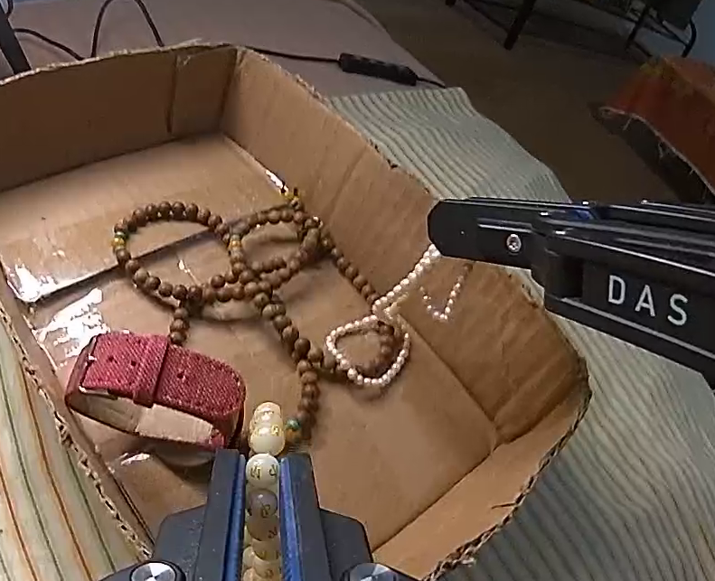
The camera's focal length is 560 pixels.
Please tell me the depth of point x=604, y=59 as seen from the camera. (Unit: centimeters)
Approx. 216.1 cm
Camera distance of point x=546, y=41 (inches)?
Approx. 76.8 in
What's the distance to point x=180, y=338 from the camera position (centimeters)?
Approx. 21.8 cm
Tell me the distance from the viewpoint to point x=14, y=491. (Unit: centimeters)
Approx. 16.1 cm
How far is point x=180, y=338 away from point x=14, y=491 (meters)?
Approx. 0.091 m
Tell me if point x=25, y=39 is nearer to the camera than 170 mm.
No
